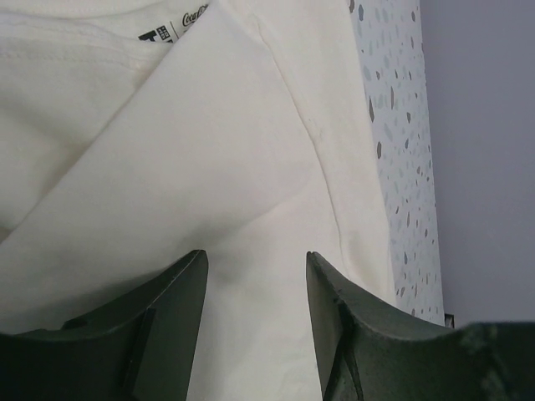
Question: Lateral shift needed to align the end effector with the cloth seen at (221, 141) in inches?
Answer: Relative to the jaws, the side-to-side position of the cloth is 0.7 inches left.

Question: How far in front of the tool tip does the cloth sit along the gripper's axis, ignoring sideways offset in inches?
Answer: The fingertips would draw even with the cloth after a forward move of 2.0 inches.

